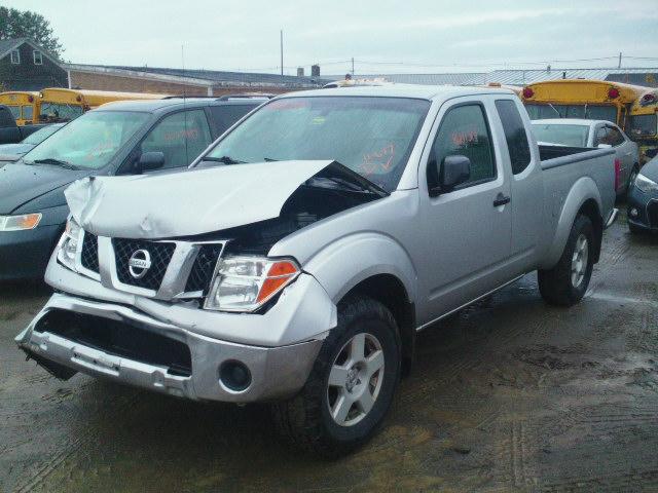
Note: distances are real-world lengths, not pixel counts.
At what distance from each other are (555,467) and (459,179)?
64.5 inches

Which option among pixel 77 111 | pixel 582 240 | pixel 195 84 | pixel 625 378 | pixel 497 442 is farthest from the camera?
pixel 195 84

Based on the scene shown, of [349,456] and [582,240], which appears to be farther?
[582,240]

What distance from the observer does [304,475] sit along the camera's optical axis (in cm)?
341

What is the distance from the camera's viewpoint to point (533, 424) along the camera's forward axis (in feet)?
13.0

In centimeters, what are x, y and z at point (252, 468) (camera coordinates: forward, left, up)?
(347, 37, -108)

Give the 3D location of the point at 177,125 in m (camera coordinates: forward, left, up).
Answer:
(7.06, 1.50, 1.20)

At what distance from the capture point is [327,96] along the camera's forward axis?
4.91 metres

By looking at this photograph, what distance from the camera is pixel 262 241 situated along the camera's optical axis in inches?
130

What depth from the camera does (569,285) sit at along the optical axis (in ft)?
20.1

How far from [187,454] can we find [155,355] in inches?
25.7

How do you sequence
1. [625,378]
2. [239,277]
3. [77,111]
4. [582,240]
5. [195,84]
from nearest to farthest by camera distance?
[239,277] → [625,378] → [582,240] → [77,111] → [195,84]

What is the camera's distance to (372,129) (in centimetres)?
441

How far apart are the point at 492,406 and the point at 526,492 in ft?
3.15

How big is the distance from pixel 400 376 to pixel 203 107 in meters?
4.37

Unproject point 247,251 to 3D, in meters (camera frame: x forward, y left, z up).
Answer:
(3.22, 0.37, -0.02)

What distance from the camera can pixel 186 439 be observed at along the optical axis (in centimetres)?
377

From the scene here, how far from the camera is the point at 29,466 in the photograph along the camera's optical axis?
3.47 meters

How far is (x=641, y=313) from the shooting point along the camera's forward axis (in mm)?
6145

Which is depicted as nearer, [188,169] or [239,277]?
[239,277]

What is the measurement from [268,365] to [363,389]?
0.75 metres

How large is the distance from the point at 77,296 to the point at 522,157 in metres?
3.31

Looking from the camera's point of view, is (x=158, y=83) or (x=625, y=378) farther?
(x=158, y=83)
